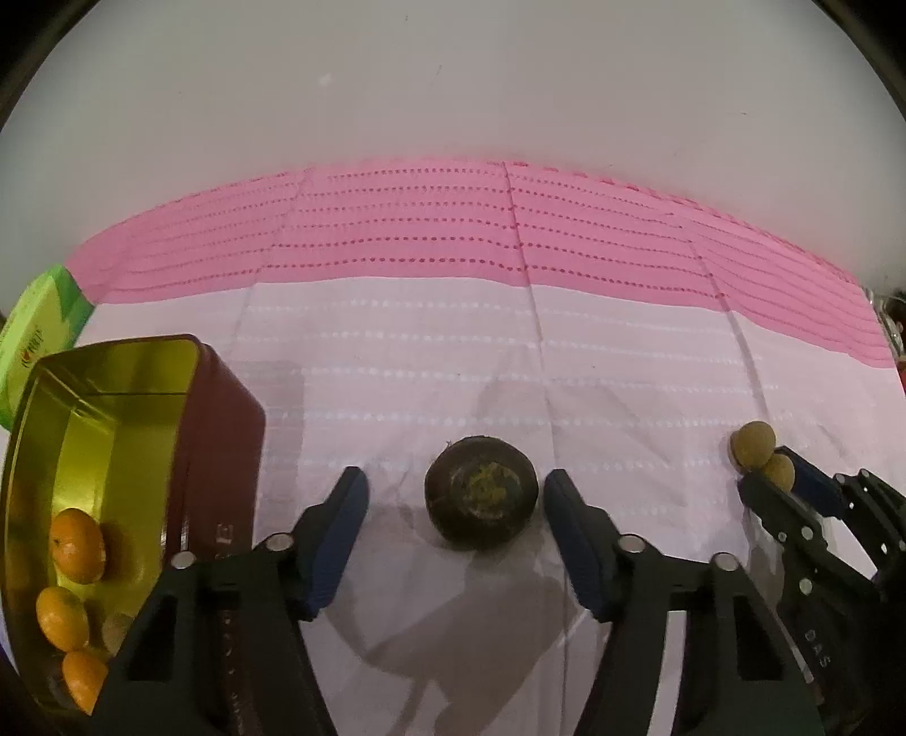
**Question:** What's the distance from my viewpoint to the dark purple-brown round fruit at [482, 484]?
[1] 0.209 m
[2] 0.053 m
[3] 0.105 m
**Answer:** 3

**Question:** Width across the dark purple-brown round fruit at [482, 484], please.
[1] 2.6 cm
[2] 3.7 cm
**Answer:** 2

